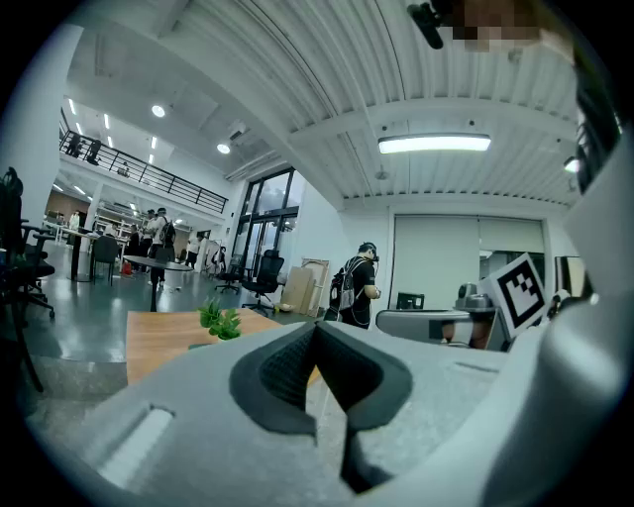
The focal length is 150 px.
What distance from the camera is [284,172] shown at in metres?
5.259

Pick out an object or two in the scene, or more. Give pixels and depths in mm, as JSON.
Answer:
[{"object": "flower", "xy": [220, 319], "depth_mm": 604}]

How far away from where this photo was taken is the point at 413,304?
189.0cm

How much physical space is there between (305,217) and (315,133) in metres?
2.436

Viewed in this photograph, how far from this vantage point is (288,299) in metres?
3.230

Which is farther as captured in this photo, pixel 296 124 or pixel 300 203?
pixel 300 203

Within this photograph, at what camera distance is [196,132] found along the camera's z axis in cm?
382.6

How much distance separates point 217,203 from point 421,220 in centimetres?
766.4

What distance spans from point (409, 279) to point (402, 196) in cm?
166.4

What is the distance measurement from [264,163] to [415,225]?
559.6 cm

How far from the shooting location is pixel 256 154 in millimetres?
5211

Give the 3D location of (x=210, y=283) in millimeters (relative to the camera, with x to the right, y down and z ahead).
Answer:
(-3242, 1003, 3967)

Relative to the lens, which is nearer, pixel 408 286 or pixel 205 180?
pixel 408 286

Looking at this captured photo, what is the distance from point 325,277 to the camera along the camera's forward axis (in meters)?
3.140

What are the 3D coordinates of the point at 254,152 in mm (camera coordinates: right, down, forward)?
(-2521, -3965, 5153)

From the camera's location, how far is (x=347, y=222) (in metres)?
3.248

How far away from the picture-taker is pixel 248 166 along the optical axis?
5.409 meters

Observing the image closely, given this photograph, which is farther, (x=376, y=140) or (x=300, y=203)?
(x=300, y=203)
